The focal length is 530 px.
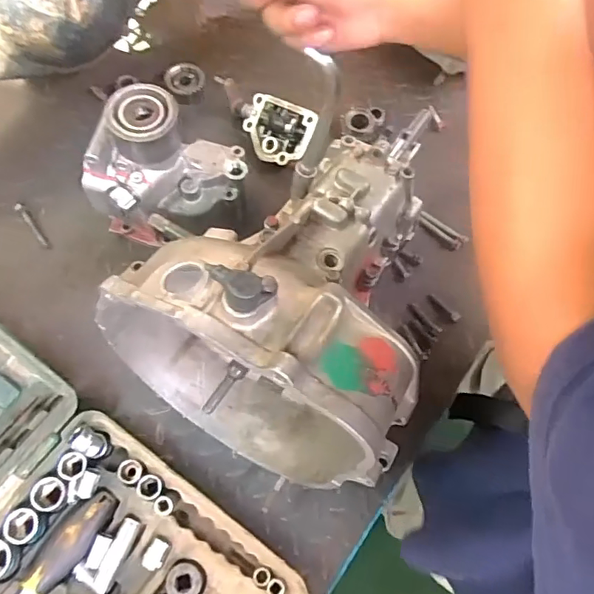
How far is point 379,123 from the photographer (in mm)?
761

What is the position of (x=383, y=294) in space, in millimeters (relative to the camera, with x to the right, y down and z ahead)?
(111, -3, 680)

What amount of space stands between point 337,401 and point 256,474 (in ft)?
0.937

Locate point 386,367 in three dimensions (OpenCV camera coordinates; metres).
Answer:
(0.064, 0.051, 0.378)

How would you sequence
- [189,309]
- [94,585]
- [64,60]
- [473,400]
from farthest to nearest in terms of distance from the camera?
[64,60]
[473,400]
[94,585]
[189,309]

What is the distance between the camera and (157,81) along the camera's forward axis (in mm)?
816

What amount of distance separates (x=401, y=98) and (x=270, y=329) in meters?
0.559

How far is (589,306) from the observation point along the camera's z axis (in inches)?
9.18

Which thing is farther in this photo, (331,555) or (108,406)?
(108,406)

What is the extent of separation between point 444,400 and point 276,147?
0.402 m

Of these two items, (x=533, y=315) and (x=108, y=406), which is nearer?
(x=533, y=315)

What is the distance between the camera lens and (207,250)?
16.72 inches

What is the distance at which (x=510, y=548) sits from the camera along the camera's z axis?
402 millimetres

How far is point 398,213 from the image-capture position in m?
0.564

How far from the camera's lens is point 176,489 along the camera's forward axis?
0.549m

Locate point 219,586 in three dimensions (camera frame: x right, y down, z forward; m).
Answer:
(-0.076, 0.284, 0.516)

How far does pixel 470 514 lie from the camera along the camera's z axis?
0.435 meters

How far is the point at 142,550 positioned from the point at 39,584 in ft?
0.318

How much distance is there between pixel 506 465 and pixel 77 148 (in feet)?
2.203

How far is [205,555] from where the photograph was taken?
0.524 m

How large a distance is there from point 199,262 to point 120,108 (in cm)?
24.1

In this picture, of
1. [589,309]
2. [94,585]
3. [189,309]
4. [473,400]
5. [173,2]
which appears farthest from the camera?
[173,2]

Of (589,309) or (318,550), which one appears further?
(318,550)
